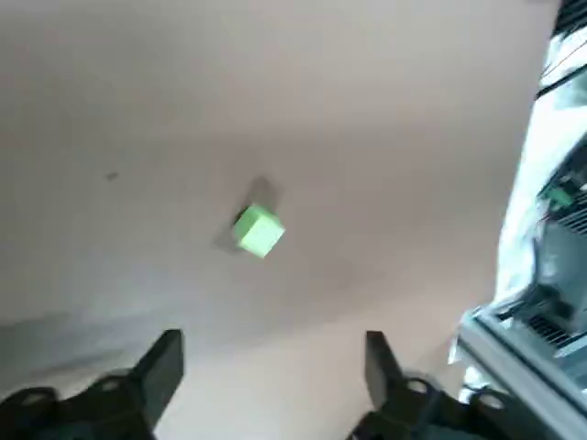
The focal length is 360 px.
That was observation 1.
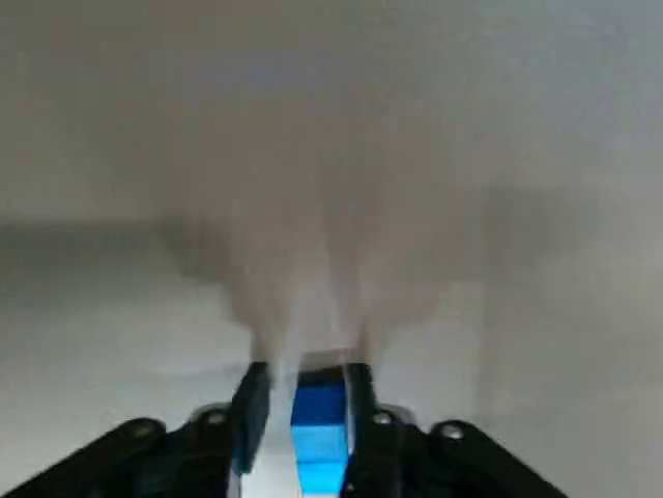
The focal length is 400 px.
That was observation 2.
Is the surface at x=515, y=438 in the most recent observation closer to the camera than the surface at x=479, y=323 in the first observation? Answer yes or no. yes
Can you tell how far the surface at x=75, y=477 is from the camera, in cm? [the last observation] 8.6 centimetres
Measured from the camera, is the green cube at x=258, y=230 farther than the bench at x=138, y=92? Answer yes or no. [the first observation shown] yes
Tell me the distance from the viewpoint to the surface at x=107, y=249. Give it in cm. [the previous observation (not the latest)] 20.1 centimetres
